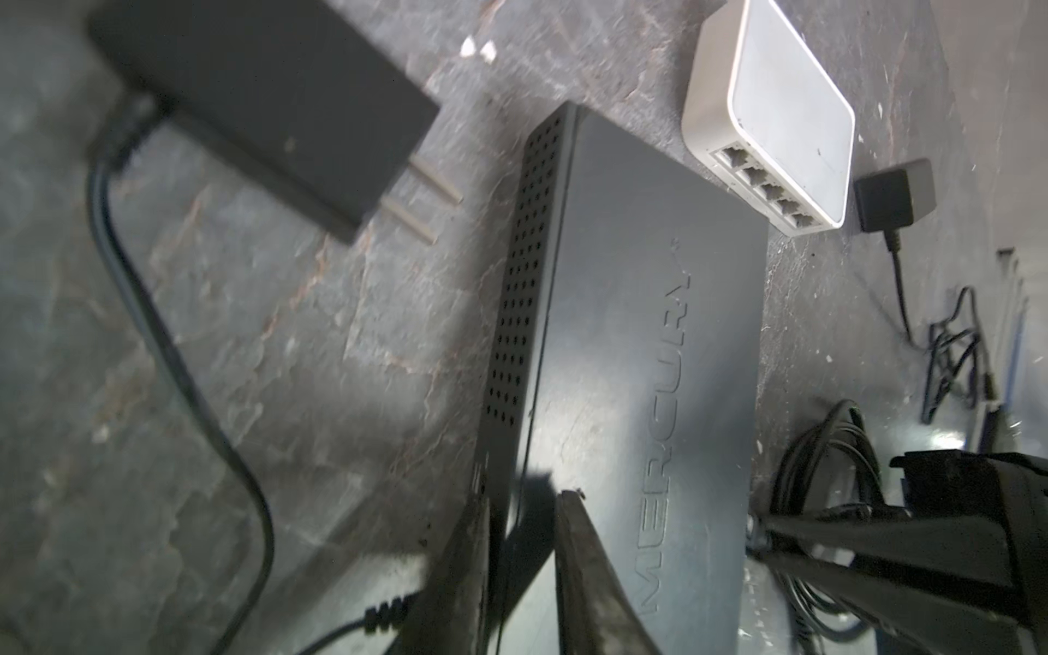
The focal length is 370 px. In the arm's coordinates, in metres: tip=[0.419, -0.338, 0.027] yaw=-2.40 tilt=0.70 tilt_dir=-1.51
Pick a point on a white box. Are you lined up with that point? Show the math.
White box: pixel (769, 117)
Going straight down, the gripper lands at: (519, 522)
Offset right in the image ≈ 0.122 m
Offset up in the image ≈ 0.132 m
Image right, in the arm's axes = (cos(yaw), sin(yaw)) = (cos(-2.40), sin(-2.40)) = (-0.737, -0.675)
Image up, in the arm's axes = (-sin(yaw), cos(yaw)) = (0.675, -0.737)
Move = offset right * image right + offset up * image up = 0.122 * (-0.737, -0.675) + 0.132 * (0.675, -0.737) = (-0.001, -0.180) m
New position = tip + move = (0.419, -0.338) + (-0.001, -0.180) = (0.418, -0.518) m
Length of the move = sqrt((-0.001)^2 + (-0.180)^2) = 0.180 m
Lined up (within 0.02 m)? 0.180 >= 0.02, so no
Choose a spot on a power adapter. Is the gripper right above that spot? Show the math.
Power adapter: pixel (267, 76)
Going straight down, the gripper lands at: (519, 522)
Offset right in the image ≈ -0.056 m
Offset up in the image ≈ 0.090 m
Image right, in the arm's axes = (cos(yaw), sin(yaw)) = (cos(-2.40), sin(-2.40)) = (-0.737, -0.675)
Image up, in the arm's axes = (-sin(yaw), cos(yaw)) = (0.675, -0.737)
Move = offset right * image right + offset up * image up = -0.056 * (-0.737, -0.675) + 0.090 * (0.675, -0.737) = (0.102, -0.029) m
New position = tip + move = (0.419, -0.338) + (0.102, -0.029) = (0.521, -0.367) m
Length of the move = sqrt(0.102^2 + (-0.029)^2) = 0.106 m
Lined up (within 0.02 m)? 0.106 >= 0.02, so no
